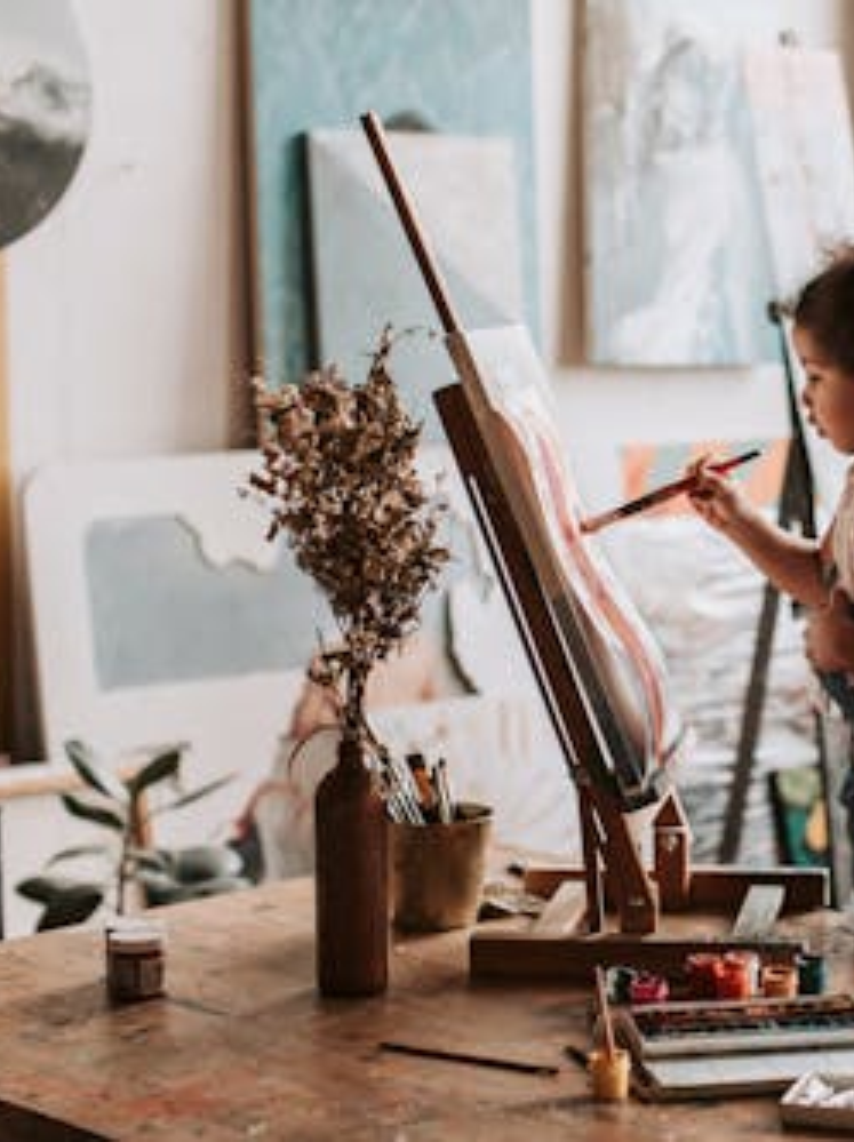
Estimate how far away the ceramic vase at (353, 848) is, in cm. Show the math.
Edges: (353, 733), (351, 998)
Real span parallel to the image plane ≈ 27.9 cm
Span in the image = √((353 − 351)² + (998 − 733)²) = 265 px
Focal length ≈ 2410 px
Distance from the camera = focal length × real span ÷ span in the image = 2410 × 27.9 ÷ 265 = 253.7 cm
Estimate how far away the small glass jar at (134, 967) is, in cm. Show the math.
Edges: (133, 917), (133, 1004)
Real span parallel to the image plane ≈ 9.1 cm
Span in the image = 1004 − 917 = 87 px
Distance from the camera = focal length × real span ÷ span in the image = 2410 × 9.1 ÷ 87 = 252.1 cm
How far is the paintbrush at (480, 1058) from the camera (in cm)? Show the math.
Edges: (378, 1044), (560, 1073)
Real span parallel to the image plane ≈ 17.7 cm
Span in the image = √((560 − 378)² + (1073 − 1044)²) = 184 px
Distance from the camera = focal length × real span ÷ span in the image = 2410 × 17.7 ÷ 184 = 231.8 cm
